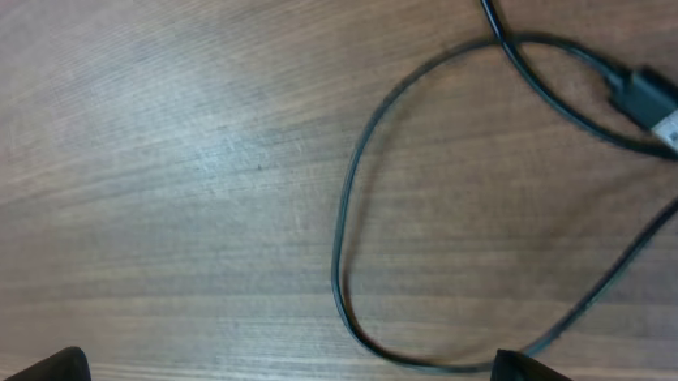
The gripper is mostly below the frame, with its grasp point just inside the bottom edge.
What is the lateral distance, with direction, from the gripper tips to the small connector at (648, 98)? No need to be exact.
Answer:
Should be 11 centimeters right.
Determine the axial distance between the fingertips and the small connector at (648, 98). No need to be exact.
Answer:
That'd be 6 centimeters.
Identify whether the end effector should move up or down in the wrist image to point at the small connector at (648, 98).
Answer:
Shift up.
